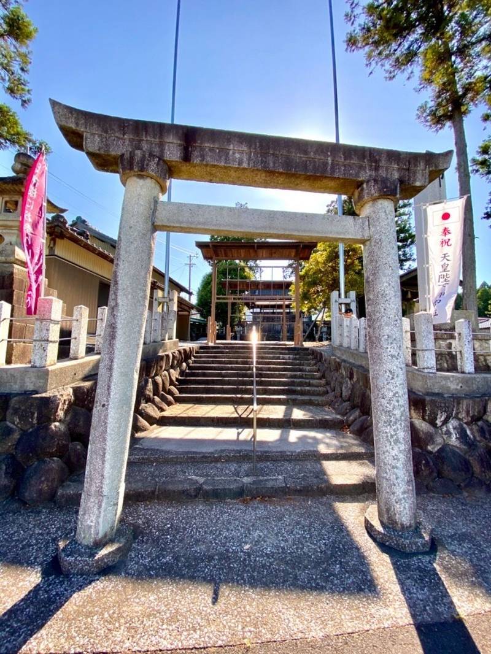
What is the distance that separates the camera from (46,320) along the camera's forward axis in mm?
3346

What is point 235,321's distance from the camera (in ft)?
68.5

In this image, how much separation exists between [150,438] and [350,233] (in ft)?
13.2

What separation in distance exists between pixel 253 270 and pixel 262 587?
67.8ft

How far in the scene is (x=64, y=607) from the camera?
1837 millimetres

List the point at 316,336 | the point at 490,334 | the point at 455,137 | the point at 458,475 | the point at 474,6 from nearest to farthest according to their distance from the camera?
the point at 458,475 < the point at 490,334 < the point at 474,6 < the point at 455,137 < the point at 316,336

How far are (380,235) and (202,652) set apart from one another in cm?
330

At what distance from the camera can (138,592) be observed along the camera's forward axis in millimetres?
1958

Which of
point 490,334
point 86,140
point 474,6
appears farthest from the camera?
point 474,6

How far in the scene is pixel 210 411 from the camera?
559 centimetres

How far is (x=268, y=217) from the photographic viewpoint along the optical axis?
8.76 feet

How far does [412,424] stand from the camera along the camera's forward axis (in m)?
3.67

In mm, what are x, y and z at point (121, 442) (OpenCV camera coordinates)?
(-1021, 950, 2348)

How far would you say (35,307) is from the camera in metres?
4.29

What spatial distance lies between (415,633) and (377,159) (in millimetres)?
3708

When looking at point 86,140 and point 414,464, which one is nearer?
point 86,140

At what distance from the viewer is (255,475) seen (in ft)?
11.2

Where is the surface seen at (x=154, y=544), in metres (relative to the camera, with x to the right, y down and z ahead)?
(-0.77, 1.86, 2.43)

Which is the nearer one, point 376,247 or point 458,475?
point 376,247

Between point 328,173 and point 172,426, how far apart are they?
4537 millimetres

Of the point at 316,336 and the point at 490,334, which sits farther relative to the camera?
the point at 316,336

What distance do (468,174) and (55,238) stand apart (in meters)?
12.0

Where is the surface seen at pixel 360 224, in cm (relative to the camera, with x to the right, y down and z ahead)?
(112, -100, 277)
